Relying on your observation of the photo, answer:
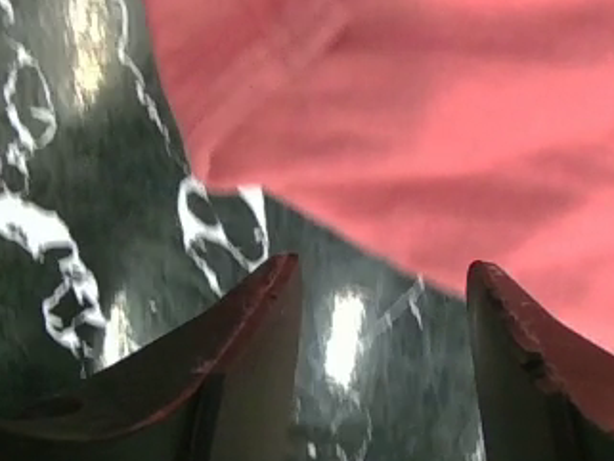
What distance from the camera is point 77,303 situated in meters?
0.230

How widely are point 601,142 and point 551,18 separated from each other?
38 millimetres

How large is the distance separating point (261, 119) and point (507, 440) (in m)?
0.105

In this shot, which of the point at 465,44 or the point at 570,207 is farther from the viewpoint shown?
the point at 570,207

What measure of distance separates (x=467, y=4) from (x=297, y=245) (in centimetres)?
8.6

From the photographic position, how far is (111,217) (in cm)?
21.3

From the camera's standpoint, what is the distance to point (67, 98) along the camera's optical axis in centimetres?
19.2

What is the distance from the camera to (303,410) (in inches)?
10.29

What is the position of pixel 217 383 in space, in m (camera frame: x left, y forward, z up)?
(0.010, 0.090, -0.018)

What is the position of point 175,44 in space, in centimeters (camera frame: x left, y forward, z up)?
(3.0, 17.5, 4.3)

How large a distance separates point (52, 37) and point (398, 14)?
0.083m

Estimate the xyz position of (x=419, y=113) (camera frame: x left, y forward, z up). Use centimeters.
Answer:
(-2.8, 18.5, 2.9)

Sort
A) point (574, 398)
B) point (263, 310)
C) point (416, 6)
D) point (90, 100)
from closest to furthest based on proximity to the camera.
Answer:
1. point (574, 398)
2. point (263, 310)
3. point (416, 6)
4. point (90, 100)

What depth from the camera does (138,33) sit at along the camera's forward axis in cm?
18.2

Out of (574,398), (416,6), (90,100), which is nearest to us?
(574,398)

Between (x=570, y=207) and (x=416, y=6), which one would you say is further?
(x=570, y=207)

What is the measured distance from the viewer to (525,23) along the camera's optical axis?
17.2 centimetres

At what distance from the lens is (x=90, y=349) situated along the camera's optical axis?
24.1 centimetres

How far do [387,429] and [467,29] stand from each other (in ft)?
0.502

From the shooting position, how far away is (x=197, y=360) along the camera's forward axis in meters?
0.096

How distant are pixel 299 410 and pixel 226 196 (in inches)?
3.53

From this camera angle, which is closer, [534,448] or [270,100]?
[534,448]

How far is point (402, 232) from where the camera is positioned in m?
0.204
